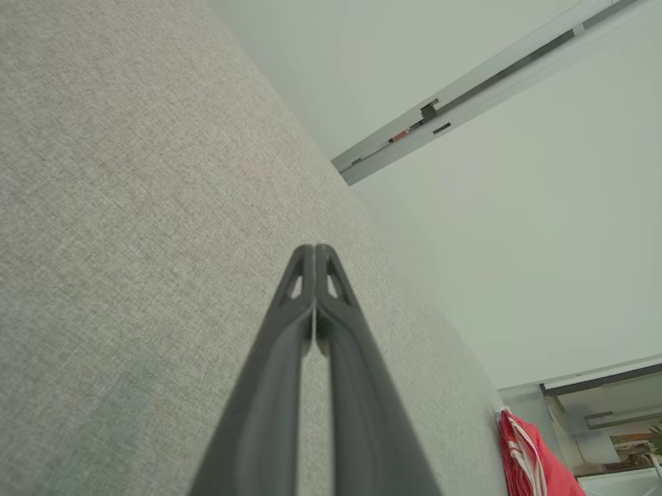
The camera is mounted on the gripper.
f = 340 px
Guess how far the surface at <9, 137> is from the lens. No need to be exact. 12 centimeters
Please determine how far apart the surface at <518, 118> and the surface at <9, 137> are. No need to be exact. 71 centimeters
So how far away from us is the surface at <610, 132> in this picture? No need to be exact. 60 centimeters
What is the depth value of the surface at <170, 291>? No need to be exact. 16 centimeters
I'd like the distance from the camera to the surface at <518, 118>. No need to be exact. 62 centimeters
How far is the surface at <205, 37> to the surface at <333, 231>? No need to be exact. 21 centimeters
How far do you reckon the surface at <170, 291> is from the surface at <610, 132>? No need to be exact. 76 centimeters
